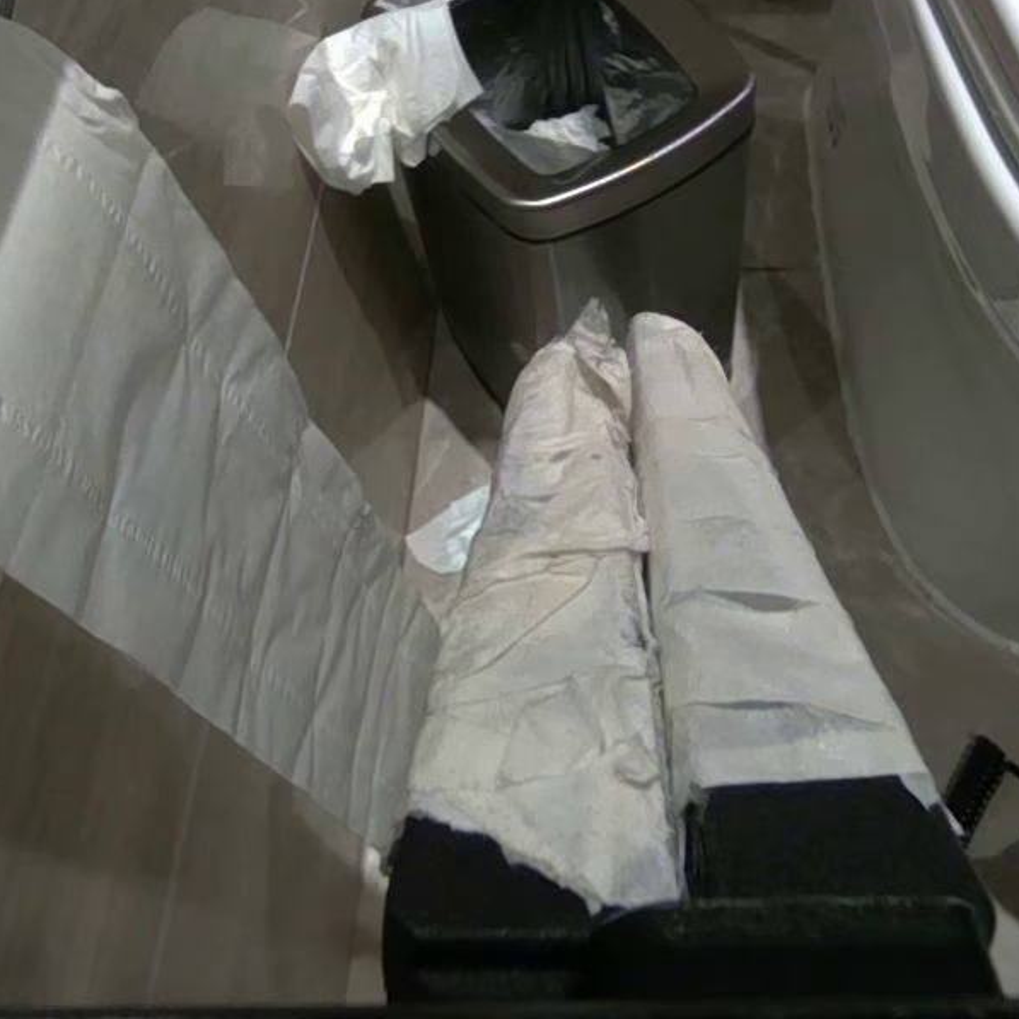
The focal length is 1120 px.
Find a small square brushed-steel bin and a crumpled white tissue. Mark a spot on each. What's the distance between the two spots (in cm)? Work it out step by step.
Small square brushed-steel bin: pixel (579, 198), depth ~ 59.3 cm
Crumpled white tissue: pixel (376, 98), depth ~ 63.7 cm
Offset in the image plane ~ 13.1 cm
Depth offset = 63.7 - 59.3 = 4.4 cm
Straight-line distance = sqrt(offset in the image plane**2 + depth offset**2) = sqrt(13.1**2 + 4.4**2) = 13.8 cm
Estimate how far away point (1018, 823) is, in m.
0.65
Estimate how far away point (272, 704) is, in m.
0.32
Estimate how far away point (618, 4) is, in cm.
67.9
